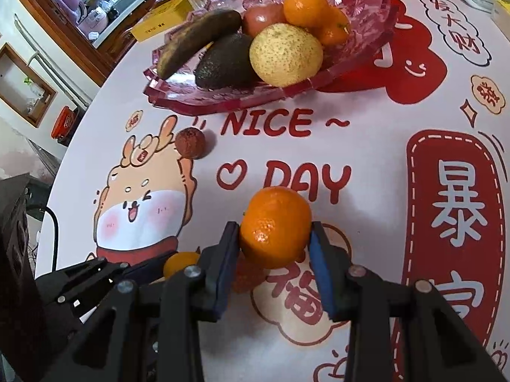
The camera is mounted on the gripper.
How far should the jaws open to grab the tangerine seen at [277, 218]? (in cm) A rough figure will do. Roughly 3 cm.
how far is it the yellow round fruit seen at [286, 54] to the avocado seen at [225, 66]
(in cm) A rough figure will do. I'd say 7 cm.
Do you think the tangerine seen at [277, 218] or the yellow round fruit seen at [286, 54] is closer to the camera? The tangerine, it seems.
